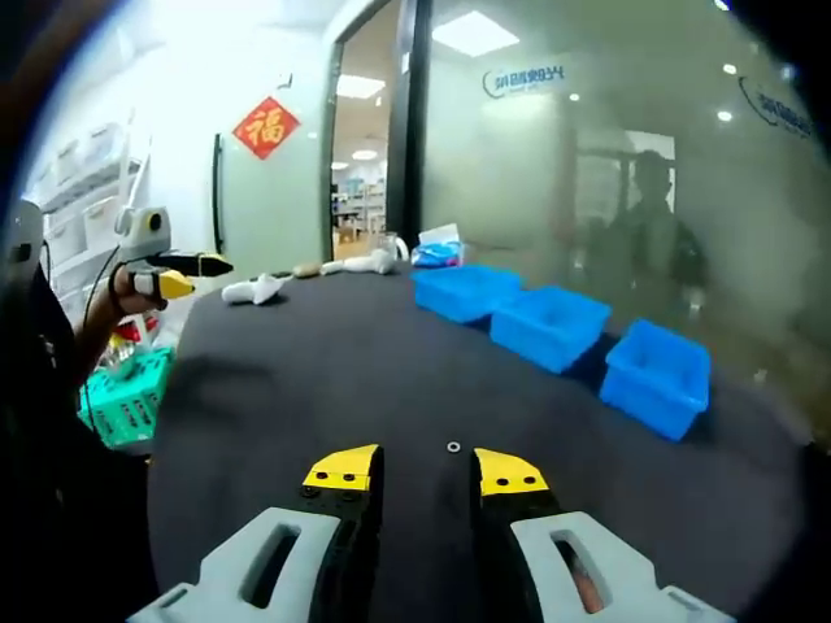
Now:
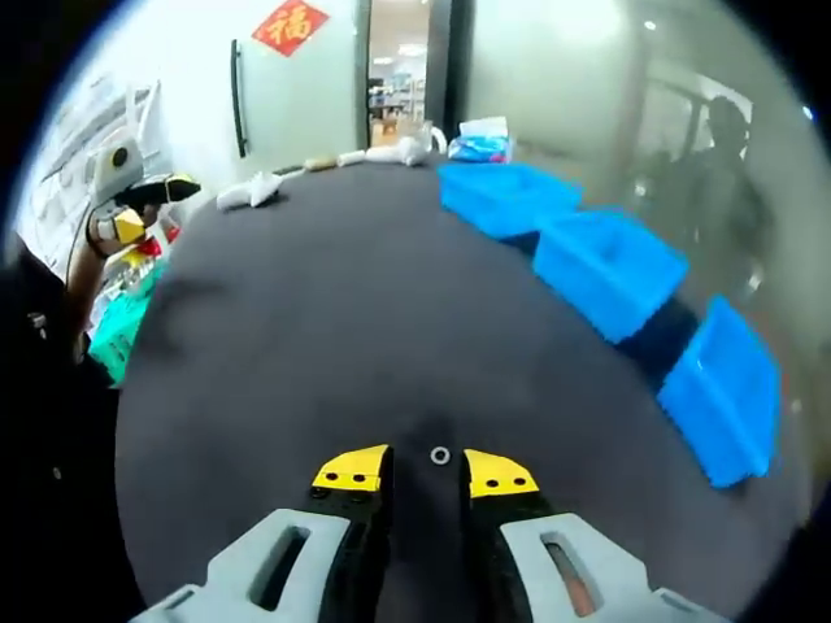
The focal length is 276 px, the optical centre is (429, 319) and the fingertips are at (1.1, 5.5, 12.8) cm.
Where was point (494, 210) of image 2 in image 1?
[456, 301]
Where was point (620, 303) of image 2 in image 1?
[558, 345]
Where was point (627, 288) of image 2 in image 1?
[563, 334]
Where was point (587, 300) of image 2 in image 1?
[534, 350]
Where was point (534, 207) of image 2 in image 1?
[487, 295]
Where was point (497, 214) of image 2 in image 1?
[460, 304]
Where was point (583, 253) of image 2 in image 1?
[528, 319]
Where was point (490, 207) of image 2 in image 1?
[453, 299]
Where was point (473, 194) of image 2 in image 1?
[439, 291]
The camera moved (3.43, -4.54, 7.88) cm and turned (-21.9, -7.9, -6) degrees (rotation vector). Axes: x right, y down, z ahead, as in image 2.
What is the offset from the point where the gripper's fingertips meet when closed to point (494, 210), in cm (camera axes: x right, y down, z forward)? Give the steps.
In image 1: (456, 301)
Lens distortion: too large to triangulate
Estimated depth: about 26.4 cm
Right of the camera: about 6.7 cm
Down from the camera: about -11.3 cm
From the fingertips = (right, down, depth) - fingertips = (6.7, -11.3, 26.4) - (1.1, 5.5, 12.8) = (5.6, -16.8, 13.6) cm
Is that point where the fingertips would close? no
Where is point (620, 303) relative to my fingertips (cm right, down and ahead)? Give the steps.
In image 1: (558, 345)
Lens distortion: too large to triangulate
Estimated depth: about 16.6 cm
Right of the camera: about 13.9 cm
Down from the camera: about -1.2 cm
From the fingertips = (right, down, depth) - fingertips = (13.9, -1.2, 16.6) - (1.1, 5.5, 12.8) = (12.8, -6.7, 3.8) cm
Is that point where the fingertips would close? no
